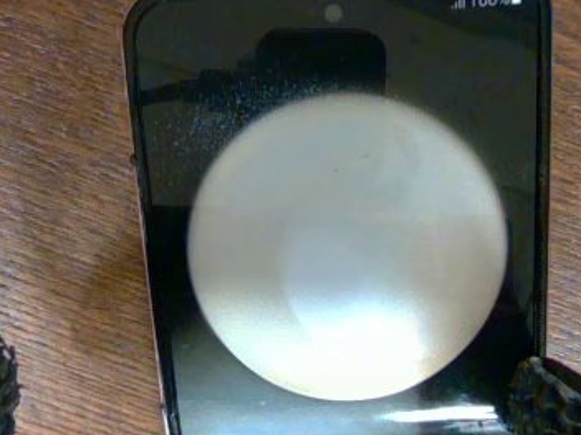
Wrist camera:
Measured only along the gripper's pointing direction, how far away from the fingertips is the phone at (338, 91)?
0.021 m
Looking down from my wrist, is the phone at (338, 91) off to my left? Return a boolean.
False
